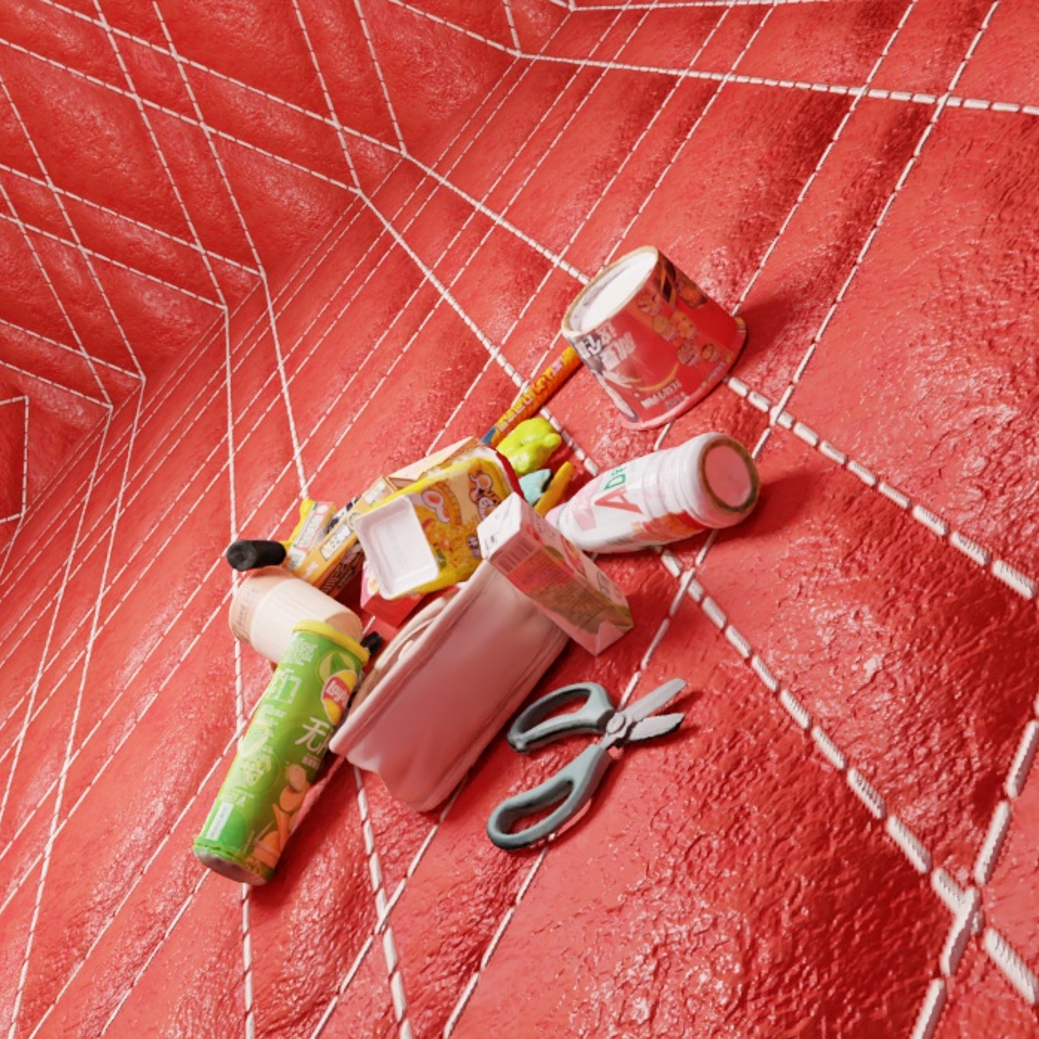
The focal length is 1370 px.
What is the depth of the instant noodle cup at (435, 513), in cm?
116.5
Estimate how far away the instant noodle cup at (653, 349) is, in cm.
119.4
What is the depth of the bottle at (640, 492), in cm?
103.5
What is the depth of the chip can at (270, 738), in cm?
114.7
